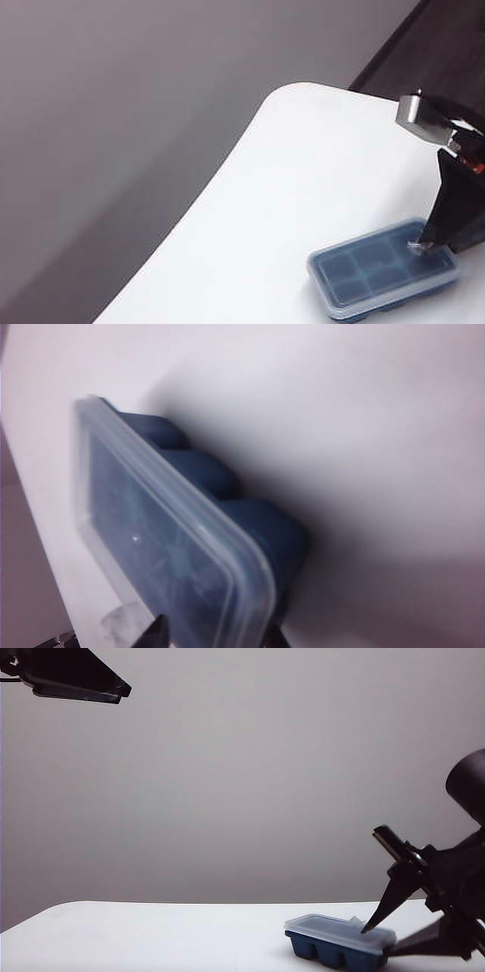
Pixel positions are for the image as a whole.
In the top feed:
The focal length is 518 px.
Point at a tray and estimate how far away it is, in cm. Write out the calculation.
Location: (383, 280)
Edges: (319, 293), (433, 248)
Apparent span = √((433 - 319)² + (293 - 248)²) = 123 px
True span ≈ 10.2 cm
Depth = focal length × true span / apparent span = 518 × 10.2 / 123 = 43.0 cm
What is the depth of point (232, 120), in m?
1.182
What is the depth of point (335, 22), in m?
1.471
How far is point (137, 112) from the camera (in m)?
0.916
